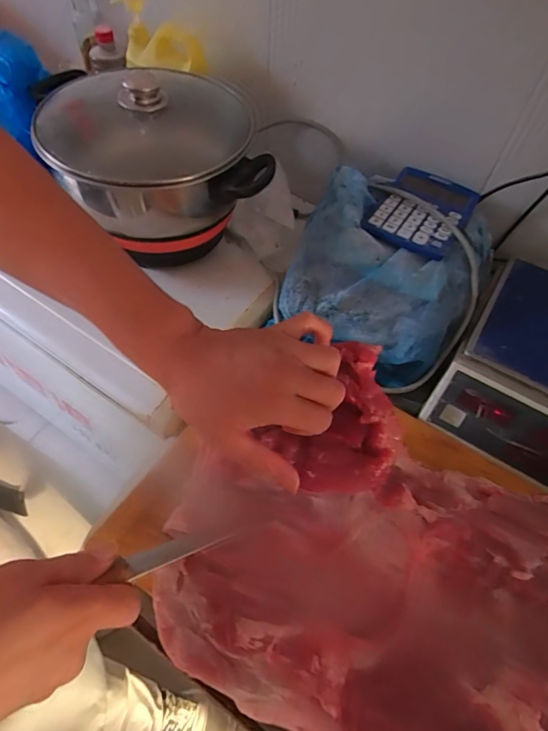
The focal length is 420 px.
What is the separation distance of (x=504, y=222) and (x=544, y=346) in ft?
0.714

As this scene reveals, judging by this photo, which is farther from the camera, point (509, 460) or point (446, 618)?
point (509, 460)

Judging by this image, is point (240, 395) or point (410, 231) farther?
point (410, 231)

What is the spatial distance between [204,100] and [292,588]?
705 millimetres

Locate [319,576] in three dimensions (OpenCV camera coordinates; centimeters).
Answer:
(4.1, 18.9, 37.9)

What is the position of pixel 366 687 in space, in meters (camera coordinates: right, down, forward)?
(0.076, 0.264, 0.346)

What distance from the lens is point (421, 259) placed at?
0.563 metres

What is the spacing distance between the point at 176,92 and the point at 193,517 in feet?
2.181

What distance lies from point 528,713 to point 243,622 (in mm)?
235

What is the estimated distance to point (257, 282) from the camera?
70.4 cm

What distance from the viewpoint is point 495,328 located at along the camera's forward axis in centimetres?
56.4

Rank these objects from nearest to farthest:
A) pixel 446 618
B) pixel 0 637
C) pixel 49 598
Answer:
pixel 0 637 < pixel 49 598 < pixel 446 618

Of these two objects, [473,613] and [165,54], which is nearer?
[473,613]

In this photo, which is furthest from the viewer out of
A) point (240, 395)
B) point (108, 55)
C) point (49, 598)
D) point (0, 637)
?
point (108, 55)

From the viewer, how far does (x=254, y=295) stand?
2.247 feet

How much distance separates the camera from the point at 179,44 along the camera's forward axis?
68.1 centimetres

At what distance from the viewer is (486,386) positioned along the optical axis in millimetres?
552

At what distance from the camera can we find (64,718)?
547 mm

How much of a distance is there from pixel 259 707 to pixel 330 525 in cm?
15.9

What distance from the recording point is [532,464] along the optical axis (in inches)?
21.35

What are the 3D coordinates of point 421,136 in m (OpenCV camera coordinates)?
(0.246, -0.380, 0.700)

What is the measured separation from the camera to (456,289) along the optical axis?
562 mm

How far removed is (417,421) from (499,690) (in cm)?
29.8
